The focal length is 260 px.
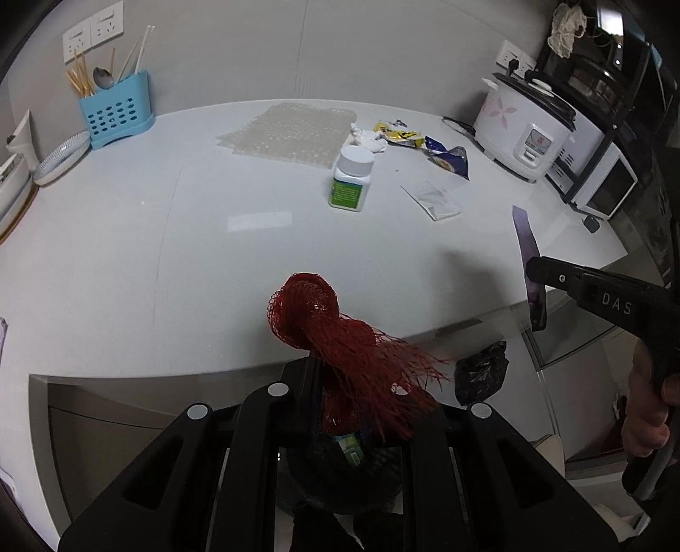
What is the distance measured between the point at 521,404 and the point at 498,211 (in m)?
1.228

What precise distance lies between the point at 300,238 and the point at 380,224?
9.5 centimetres

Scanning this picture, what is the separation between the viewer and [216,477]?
0.053 m

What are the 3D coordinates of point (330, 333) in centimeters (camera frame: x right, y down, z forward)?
(-0.2, 1.9, 8.9)

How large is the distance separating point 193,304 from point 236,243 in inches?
2.97

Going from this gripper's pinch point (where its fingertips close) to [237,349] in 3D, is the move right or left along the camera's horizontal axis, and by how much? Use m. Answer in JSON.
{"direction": "left", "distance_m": 0.079}

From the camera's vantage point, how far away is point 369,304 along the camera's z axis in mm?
235

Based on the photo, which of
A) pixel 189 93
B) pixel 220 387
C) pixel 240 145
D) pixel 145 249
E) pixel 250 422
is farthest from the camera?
pixel 189 93

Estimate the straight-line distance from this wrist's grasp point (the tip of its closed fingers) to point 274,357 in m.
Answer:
0.085

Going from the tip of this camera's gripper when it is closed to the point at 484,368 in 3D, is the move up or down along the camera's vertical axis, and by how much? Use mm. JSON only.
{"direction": "down", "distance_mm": 349}

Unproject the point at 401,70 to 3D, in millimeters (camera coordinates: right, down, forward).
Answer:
(151, -496, 459)

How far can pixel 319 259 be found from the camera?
0.253 m

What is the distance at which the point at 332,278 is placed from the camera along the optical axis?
243mm

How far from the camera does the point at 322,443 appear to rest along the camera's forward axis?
1.992 feet

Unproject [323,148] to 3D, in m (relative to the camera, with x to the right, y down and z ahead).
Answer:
(-0.022, -0.200, 0.365)

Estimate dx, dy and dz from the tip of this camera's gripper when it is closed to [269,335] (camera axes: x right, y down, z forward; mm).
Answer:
(-55, 11, 73)

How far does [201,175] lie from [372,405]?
0.348 m

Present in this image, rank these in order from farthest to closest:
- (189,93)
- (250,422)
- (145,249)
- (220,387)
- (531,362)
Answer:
(531,362), (189,93), (145,249), (220,387), (250,422)

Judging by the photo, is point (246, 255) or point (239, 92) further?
point (239, 92)

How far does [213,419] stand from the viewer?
0.208 feet

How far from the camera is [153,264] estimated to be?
21.7 centimetres

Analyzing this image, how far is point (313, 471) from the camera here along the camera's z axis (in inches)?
21.60

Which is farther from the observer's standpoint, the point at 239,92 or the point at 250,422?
the point at 239,92

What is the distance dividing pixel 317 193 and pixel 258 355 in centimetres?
20.2

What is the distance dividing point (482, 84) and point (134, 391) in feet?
3.104

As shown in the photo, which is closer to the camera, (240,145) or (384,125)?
(240,145)

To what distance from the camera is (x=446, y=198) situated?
0.343 m
